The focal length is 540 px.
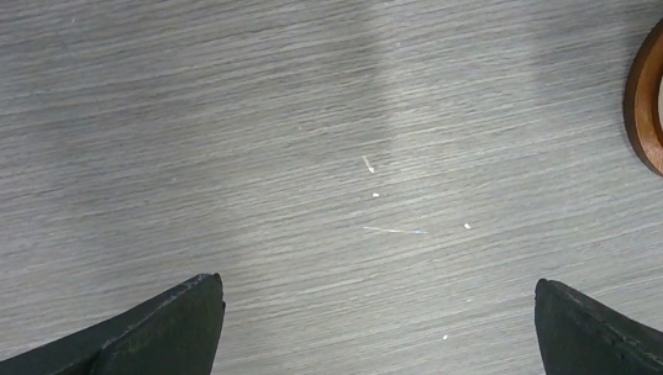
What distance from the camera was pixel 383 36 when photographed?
10.58 inches

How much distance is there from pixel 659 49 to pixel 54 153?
31.2 centimetres

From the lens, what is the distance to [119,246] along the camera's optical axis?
0.296 metres

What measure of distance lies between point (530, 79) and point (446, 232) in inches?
3.72

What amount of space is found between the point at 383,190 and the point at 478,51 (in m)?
0.088

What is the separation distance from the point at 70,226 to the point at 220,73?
114mm

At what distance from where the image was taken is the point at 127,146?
28.1 centimetres

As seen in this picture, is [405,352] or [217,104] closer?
[217,104]

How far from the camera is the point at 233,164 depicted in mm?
285

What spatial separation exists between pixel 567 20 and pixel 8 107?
280 millimetres

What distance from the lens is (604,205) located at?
0.297m

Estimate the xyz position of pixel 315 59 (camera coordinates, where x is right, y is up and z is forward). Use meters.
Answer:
(-0.007, 0.063, 0.271)

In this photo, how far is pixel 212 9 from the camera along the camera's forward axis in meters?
0.264

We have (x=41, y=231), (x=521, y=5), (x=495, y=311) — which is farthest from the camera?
(x=495, y=311)

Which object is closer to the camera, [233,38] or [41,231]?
[233,38]

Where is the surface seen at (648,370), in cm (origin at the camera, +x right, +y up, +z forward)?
(5.0, -2.9, 7.8)

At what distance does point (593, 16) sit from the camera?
268mm

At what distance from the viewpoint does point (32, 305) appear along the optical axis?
0.305 m

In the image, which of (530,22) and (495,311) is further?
(495,311)

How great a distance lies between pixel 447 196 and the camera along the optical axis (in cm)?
29.3

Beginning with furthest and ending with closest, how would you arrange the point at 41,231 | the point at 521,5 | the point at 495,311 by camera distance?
the point at 495,311, the point at 41,231, the point at 521,5

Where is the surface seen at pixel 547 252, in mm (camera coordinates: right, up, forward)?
(129, -38, 305)

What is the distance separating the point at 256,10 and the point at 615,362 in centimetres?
22.6
